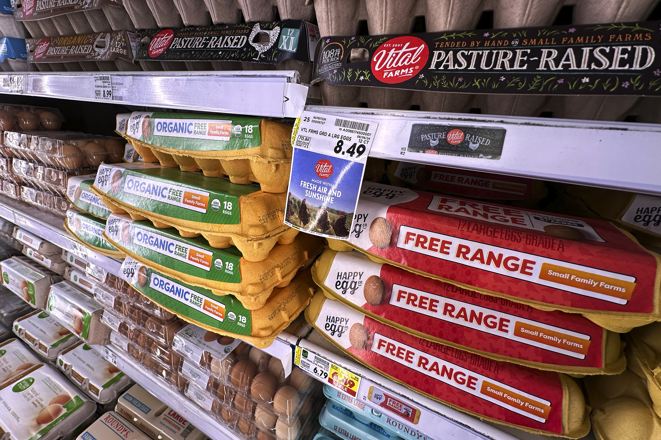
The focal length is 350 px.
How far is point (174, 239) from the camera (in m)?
0.493
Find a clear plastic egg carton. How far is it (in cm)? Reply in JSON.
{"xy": [244, 374], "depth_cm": 54.6}
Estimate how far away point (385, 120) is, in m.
0.319
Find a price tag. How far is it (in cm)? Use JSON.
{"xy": [326, 173], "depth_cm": 35.4}
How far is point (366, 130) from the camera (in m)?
0.327
